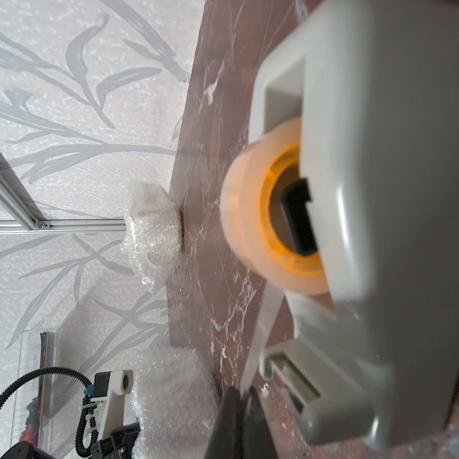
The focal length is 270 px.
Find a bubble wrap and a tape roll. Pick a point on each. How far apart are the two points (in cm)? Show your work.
Bubble wrap: pixel (152, 242), depth: about 51.0 cm
Tape roll: pixel (264, 166), depth: about 7.0 cm
Difference across the image: about 16.9 cm
Depth difference = 51.0 - 7.0 = 44.0 cm
Total distance = sqrt(difference across the image^2 + depth difference^2) = sqrt(16.9^2 + 44.0^2) = 47.1 cm
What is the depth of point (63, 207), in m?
0.809
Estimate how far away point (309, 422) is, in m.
0.079
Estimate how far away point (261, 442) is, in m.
0.068
